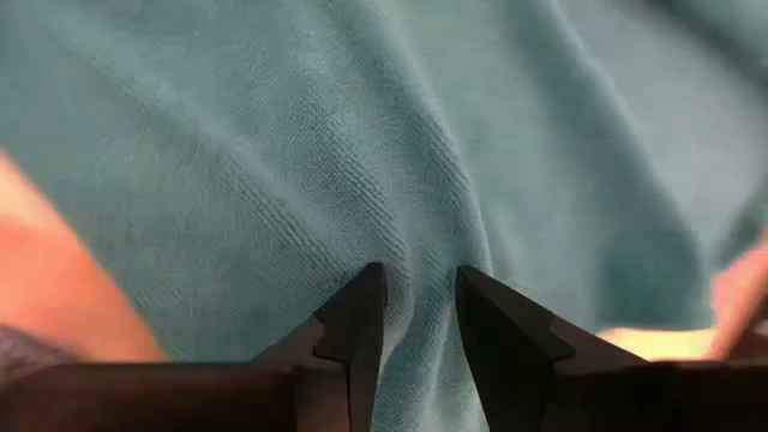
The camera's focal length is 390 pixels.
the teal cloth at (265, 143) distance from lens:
10cm
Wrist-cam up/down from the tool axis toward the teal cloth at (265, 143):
Up
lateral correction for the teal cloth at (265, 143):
Left
